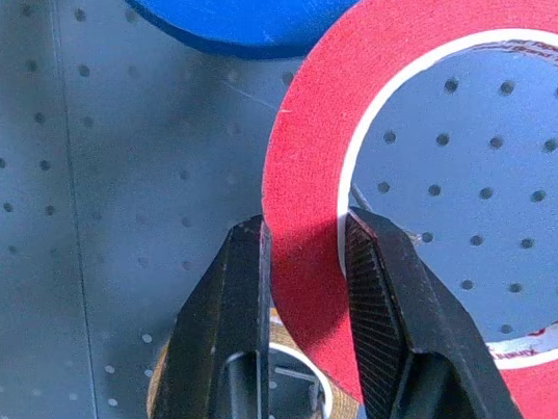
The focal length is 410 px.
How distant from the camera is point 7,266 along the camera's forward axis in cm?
21.9

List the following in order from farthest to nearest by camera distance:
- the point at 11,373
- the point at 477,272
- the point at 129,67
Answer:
the point at 11,373, the point at 477,272, the point at 129,67

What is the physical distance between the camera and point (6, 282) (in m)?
0.223

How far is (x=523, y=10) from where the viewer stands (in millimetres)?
90

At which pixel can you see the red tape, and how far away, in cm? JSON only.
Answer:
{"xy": [300, 207], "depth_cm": 9.6}

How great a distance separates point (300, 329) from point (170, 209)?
122mm

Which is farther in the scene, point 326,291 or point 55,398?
point 55,398

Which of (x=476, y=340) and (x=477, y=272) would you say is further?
(x=477, y=272)

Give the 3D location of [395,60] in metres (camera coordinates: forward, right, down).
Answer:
(0.092, 0.026, -0.034)

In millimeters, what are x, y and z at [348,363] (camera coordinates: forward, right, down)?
(102, 17, 38)

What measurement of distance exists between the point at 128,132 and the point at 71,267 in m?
0.084

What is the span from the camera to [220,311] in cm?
6.5

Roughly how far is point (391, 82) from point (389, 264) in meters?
0.044

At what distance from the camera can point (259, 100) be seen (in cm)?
18.3

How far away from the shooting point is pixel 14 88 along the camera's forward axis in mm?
186

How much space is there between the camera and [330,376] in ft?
0.340

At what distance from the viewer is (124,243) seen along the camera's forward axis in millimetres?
211

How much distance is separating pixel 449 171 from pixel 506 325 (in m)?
0.093
